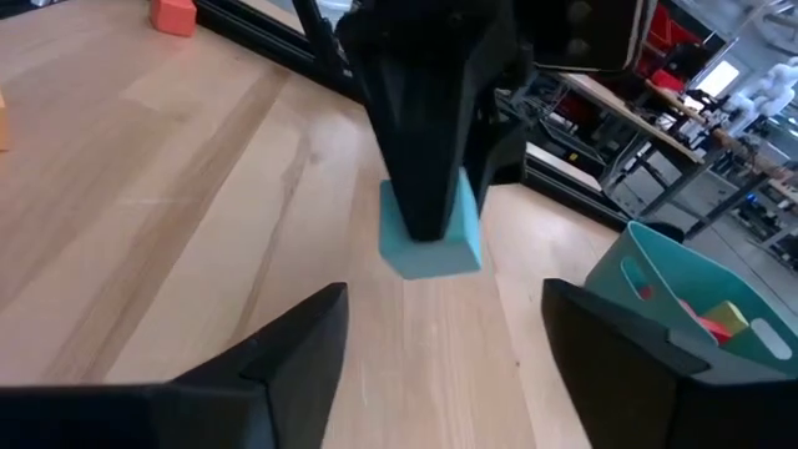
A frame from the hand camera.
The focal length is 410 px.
### What would it take, sideways and vertically, for the arm to point at the orange cube block at pixel (170, 25), in cm?
Left by 22.9 centimeters, up by 10.1 centimeters

### How far do you have to raise or lower the gripper, in its own frame, to point straight at the blue block at pixel (450, 256), in cm?
Up by 0.3 centimeters

### How much do the fingers need to go left or right to get in line with the blue block at pixel (450, 256), in cm?
Right by 0.5 centimeters

### What advance is still needed to bring the fingertips level with the blue block at pixel (450, 256), in cm?
2.0 centimeters

### What depth does the camera see the orange cube block at pixel (170, 25) at, in cm?
37.7 centimeters

